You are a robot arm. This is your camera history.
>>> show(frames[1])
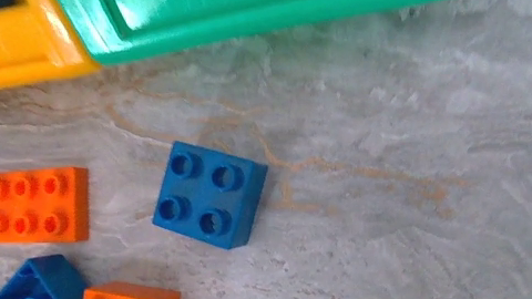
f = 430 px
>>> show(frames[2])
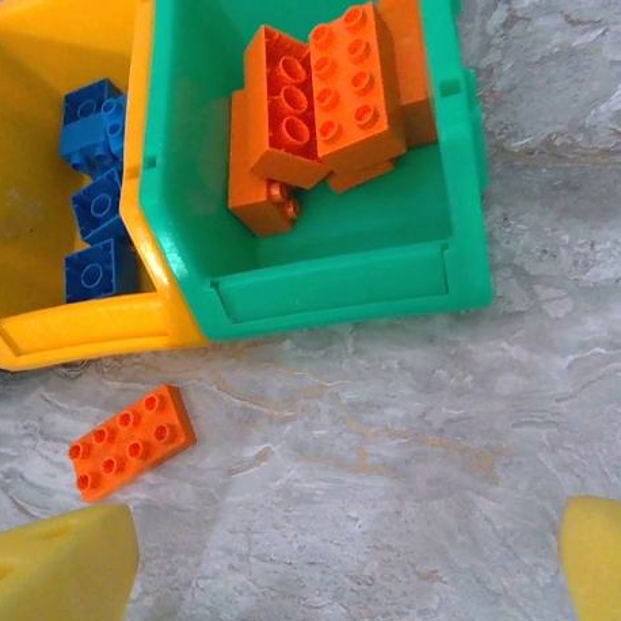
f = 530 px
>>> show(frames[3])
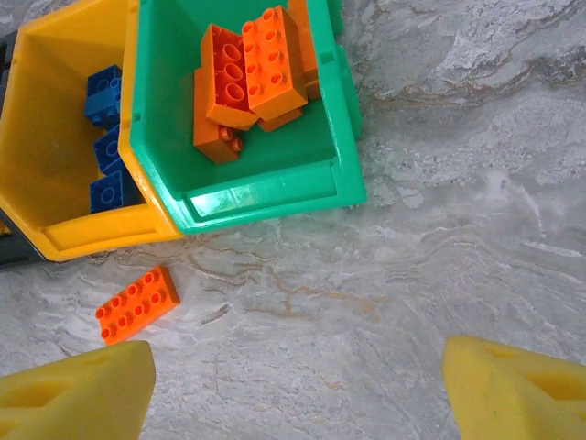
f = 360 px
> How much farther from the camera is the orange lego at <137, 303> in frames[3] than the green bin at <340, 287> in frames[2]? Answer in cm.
4.8 cm
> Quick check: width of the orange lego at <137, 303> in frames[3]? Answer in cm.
3.2 cm
